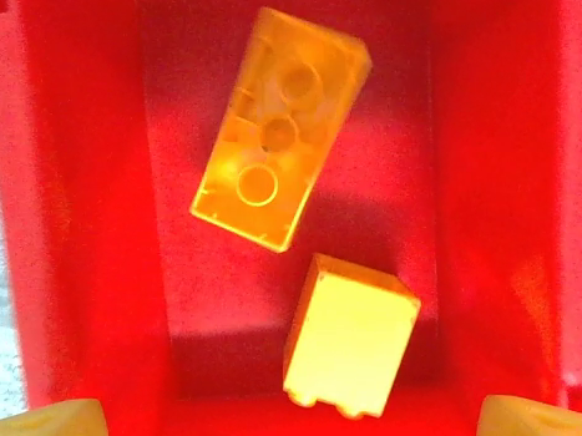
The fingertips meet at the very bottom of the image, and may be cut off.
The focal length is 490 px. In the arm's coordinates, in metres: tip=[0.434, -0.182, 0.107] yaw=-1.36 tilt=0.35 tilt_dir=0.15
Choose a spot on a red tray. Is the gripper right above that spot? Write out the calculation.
Red tray: at (485, 178)
Going straight down, the gripper lands at: (285, 329)
Error right in the image: about 0.053 m
Error up in the image: about 0.048 m
Image right, in the arm's axes = (cos(yaw), sin(yaw)) = (cos(-1.36), sin(-1.36)) = (0.209, -0.978)
Image up, in the arm's axes = (-sin(yaw), cos(yaw)) = (0.978, 0.209)
Move = error right * image right + error up * image up = 0.053 * (0.209, -0.978) + 0.048 * (0.978, 0.209) = (0.058, -0.042) m
Target = tip + move = (0.434, -0.182) + (0.058, -0.042) = (0.492, -0.224) m
Length of the move = sqrt(0.058^2 + (-0.042)^2) = 0.072 m
Lined up (within 0.02 m)? 0.072 >= 0.02, so no
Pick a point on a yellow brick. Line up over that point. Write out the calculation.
Yellow brick: at (303, 74)
Going straight down, the gripper lands at: (285, 329)
Error right in the image: about 0.005 m
Error up in the image: about 0.078 m
Image right, in the arm's axes = (cos(yaw), sin(yaw)) = (cos(-1.36), sin(-1.36)) = (0.209, -0.978)
Image up, in the arm's axes = (-sin(yaw), cos(yaw)) = (0.978, 0.209)
Move = error right * image right + error up * image up = 0.005 * (0.209, -0.978) + 0.078 * (0.978, 0.209) = (0.077, 0.011) m
Target = tip + move = (0.434, -0.182) + (0.077, 0.011) = (0.511, -0.171) m
Length of the move = sqrt(0.077^2 + 0.011^2) = 0.078 m
Lined up already (within 0.02 m)? 0.078 >= 0.02, so no
